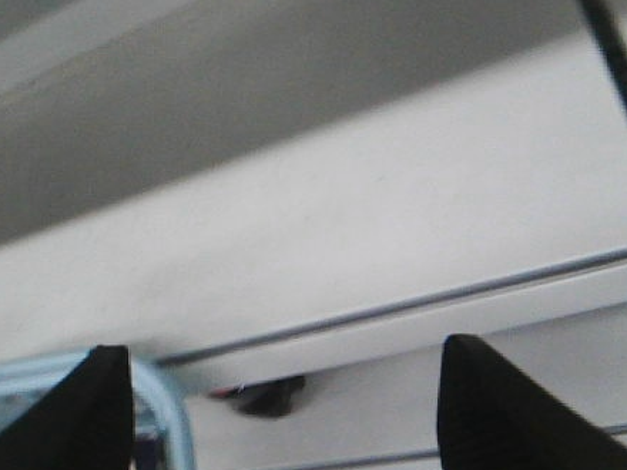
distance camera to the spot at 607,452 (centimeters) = 8.7
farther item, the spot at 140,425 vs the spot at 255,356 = spot at 255,356
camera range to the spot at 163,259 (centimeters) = 46.9
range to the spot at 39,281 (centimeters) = 52.8
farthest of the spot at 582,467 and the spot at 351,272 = spot at 351,272
